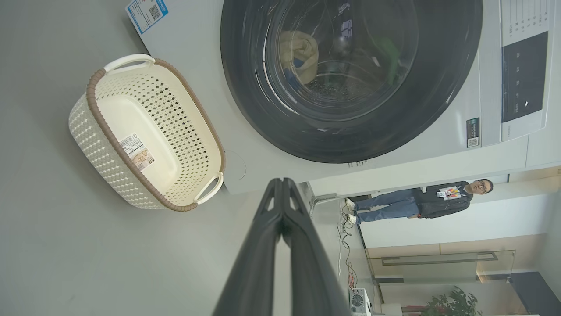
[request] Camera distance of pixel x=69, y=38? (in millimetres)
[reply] About 392 millimetres
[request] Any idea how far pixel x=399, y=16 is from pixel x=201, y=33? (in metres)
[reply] About 0.410 metres
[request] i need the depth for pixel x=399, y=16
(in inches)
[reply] About 15.4 inches
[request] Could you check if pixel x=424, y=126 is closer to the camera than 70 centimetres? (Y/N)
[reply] Y
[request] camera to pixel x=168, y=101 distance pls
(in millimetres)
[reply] About 490 millimetres
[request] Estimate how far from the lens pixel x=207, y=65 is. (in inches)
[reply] About 19.8 inches
